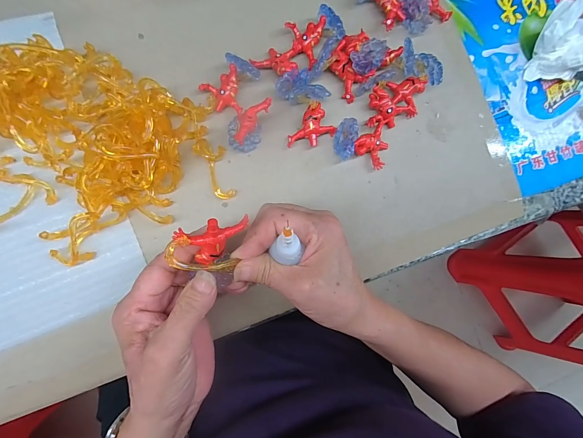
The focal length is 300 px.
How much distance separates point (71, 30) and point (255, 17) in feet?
0.57

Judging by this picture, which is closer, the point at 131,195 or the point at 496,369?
the point at 131,195

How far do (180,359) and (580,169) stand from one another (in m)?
0.44

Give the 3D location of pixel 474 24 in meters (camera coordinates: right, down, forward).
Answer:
(0.204, -0.216, 0.333)

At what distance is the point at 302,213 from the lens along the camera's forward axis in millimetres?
213

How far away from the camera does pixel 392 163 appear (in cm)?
30.5

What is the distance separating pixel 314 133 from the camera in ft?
0.94

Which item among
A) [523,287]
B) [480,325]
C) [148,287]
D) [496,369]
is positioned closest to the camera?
[148,287]

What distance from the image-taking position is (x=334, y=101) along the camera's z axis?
1.000 ft

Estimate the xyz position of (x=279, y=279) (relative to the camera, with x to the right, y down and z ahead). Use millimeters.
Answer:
(-8, 42, 212)

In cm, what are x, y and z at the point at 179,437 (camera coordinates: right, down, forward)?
(-8.6, 16.8, 23.1)

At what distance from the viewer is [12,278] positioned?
0.826ft

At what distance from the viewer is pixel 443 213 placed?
315 mm

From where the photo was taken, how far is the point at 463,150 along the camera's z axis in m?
0.32

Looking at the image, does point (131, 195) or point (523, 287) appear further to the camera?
point (523, 287)

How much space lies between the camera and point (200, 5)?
0.30 meters

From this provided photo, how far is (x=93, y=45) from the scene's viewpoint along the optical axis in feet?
0.90

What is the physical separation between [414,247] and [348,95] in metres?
0.17

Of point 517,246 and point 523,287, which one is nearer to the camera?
point 523,287

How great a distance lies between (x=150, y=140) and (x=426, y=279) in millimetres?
1044

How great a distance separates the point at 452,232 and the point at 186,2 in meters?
0.36

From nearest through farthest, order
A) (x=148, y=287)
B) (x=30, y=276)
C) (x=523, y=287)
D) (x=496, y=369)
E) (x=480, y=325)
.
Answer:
(x=148, y=287), (x=30, y=276), (x=496, y=369), (x=523, y=287), (x=480, y=325)

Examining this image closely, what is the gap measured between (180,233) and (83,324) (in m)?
0.14
